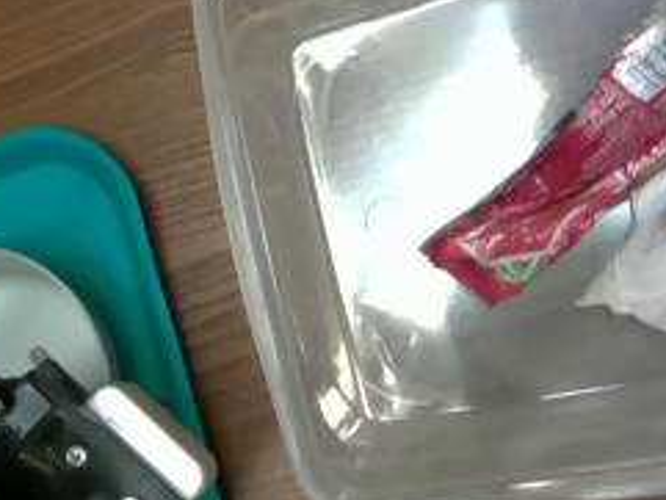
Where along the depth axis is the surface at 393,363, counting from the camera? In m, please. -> About 0.374 m.
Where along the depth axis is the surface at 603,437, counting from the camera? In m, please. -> About 0.355 m.
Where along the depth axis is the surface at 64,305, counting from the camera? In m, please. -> About 0.383 m.
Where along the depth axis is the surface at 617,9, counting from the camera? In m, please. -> About 0.365 m.
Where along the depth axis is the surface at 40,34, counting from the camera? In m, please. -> About 0.398 m.
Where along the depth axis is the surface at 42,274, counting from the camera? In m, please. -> About 0.368 m.
